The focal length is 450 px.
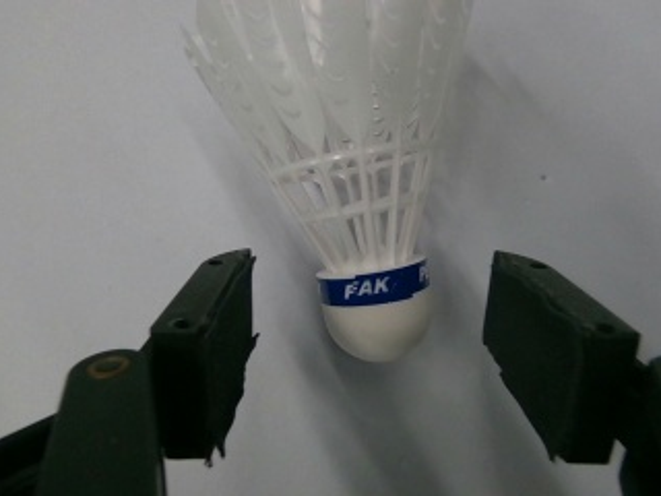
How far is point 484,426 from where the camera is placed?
108mm

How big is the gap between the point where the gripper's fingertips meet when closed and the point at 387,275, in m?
0.018

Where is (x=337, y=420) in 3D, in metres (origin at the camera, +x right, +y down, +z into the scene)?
(0.002, 0.043, 0.113)

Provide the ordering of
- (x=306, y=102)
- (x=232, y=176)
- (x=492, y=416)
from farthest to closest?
(x=232, y=176) → (x=492, y=416) → (x=306, y=102)

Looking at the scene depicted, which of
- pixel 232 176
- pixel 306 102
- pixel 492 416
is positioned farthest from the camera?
pixel 232 176

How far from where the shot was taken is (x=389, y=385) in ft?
0.371

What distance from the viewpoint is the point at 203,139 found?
13.2 cm

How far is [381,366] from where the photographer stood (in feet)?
0.375

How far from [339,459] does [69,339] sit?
0.084m

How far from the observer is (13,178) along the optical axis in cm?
14.1

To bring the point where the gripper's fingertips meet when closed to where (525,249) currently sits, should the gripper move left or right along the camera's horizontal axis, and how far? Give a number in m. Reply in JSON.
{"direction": "right", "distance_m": 0.041}

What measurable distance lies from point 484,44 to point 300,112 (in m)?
0.069

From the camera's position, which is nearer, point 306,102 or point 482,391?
point 306,102

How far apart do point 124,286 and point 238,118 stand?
0.066 metres

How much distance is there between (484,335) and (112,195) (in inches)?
4.39

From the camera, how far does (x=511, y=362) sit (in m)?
0.083

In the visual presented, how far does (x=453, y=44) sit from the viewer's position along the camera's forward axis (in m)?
0.087

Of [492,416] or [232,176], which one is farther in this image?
[232,176]

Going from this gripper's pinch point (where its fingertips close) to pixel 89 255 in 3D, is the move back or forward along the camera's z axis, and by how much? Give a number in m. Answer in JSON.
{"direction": "forward", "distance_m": 0.019}

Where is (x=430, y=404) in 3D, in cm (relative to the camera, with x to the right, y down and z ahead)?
(2.5, 3.8, 11.0)

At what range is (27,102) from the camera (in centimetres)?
14.5

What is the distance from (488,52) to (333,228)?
7.1 centimetres

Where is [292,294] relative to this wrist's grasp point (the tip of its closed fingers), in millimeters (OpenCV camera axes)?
(-18, 6, 8)

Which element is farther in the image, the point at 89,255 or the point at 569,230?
the point at 89,255

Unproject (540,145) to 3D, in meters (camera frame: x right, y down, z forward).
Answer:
(0.054, -0.026, 0.116)

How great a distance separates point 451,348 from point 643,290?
47 millimetres

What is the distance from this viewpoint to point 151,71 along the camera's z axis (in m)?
0.139
